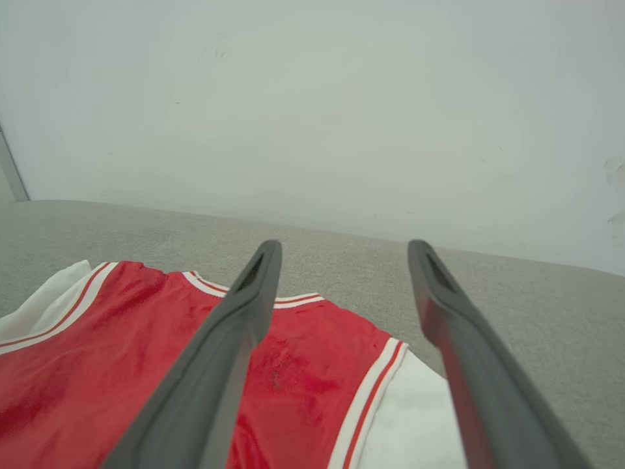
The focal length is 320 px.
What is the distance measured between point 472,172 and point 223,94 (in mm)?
487

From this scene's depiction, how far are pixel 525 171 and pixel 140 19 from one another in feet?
2.48

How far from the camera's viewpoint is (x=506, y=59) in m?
0.46

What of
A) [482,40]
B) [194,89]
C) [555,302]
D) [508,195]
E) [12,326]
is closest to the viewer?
[12,326]

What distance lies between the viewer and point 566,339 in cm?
27.9

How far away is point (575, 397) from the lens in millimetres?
226

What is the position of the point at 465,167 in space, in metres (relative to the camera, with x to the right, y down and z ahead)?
(0.277, -0.121, 0.547)

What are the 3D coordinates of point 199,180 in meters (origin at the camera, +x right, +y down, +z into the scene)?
(-0.244, -0.119, 0.710)

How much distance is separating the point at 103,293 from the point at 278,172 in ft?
1.33

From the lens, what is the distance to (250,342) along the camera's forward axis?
0.09 m

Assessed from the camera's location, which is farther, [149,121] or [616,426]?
[149,121]

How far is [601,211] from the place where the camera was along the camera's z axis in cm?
51.1

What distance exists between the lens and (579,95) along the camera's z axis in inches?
17.88

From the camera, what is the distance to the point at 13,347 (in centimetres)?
26.0

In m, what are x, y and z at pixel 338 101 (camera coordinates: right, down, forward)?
(0.046, -0.239, 0.560)

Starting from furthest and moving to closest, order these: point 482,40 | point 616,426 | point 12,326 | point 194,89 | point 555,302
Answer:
point 194,89
point 482,40
point 555,302
point 12,326
point 616,426

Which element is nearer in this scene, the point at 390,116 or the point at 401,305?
the point at 401,305

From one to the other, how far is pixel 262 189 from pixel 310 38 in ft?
0.98

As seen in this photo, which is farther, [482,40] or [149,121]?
[149,121]

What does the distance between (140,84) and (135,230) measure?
35.3 centimetres

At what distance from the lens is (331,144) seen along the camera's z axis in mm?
596

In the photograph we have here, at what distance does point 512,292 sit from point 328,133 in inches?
16.04

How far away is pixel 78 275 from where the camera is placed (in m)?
0.34
